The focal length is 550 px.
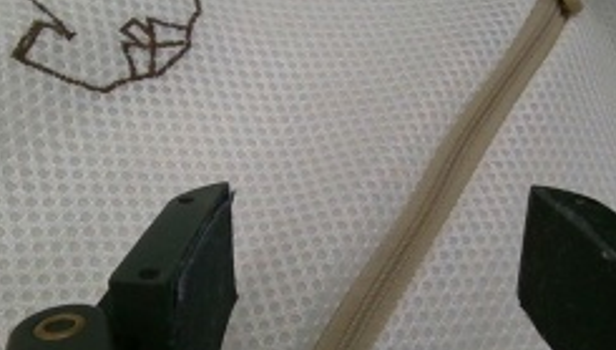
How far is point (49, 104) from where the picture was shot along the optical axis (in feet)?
0.482

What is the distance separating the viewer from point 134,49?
161 mm

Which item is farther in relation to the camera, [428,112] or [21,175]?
[428,112]

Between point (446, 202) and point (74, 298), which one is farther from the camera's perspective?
point (446, 202)

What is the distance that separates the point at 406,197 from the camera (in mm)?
162

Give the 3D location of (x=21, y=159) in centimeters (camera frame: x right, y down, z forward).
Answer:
(-7.2, -0.4, 13.9)

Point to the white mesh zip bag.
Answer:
[320, 79]

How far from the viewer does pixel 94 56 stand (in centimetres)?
15.7

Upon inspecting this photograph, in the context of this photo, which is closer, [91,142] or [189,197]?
[189,197]

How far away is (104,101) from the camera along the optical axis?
0.152 m

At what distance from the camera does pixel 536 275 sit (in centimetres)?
9.8

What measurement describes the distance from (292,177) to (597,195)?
0.103m

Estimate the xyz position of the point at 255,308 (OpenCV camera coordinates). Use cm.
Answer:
(-1.3, 3.4, 13.8)

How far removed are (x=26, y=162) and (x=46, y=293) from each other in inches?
1.34

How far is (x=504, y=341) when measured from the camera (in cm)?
14.9

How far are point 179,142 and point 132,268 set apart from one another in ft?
0.272

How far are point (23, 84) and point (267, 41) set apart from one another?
71 mm

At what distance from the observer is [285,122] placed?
16.5cm
